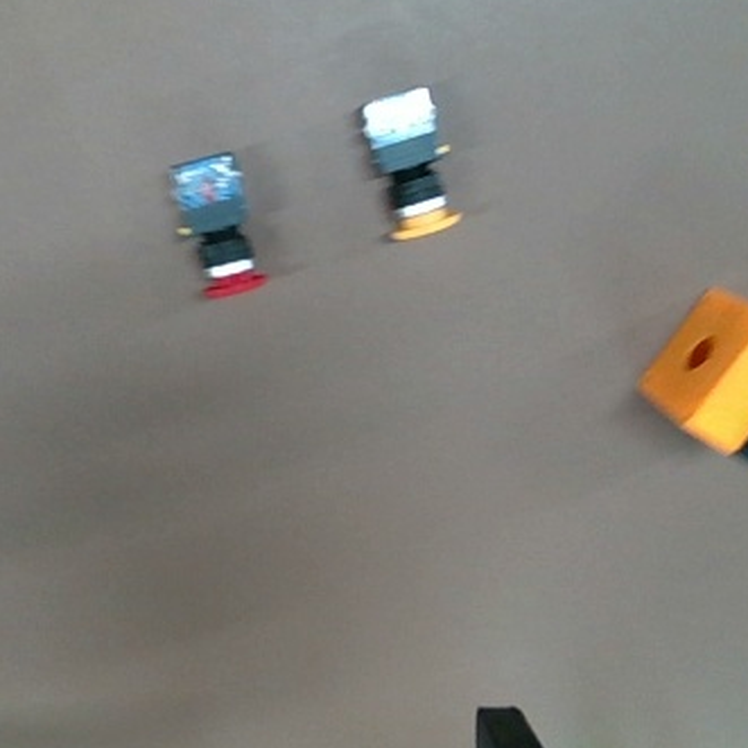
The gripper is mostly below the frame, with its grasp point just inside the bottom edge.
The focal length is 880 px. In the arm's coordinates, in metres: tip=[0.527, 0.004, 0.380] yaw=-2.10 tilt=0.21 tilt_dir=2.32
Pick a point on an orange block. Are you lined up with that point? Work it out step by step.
Orange block: pixel (735, 353)
Spot straight below the gripper: (290, 305)
Offset right in the image ~ 0.238 m
Offset up in the image ~ -0.013 m
Image right, in the arm's axes = (cos(yaw), sin(yaw)) = (cos(-2.10), sin(-2.10)) = (-0.505, -0.863)
Image up, in the arm's axes = (-sin(yaw), cos(yaw)) = (0.863, -0.505)
Move = offset right * image right + offset up * image up = 0.238 * (-0.505, -0.863) + (-0.013) * (0.863, -0.505) = (-0.131, -0.199) m
New position = tip + move = (0.527, 0.004) + (-0.131, -0.199) = (0.396, -0.195) m
Distance to move = sqrt((-0.131)**2 + (-0.199)**2) = 0.238 m
Lined up (within 0.02 m)? 0.238 >= 0.02, so no
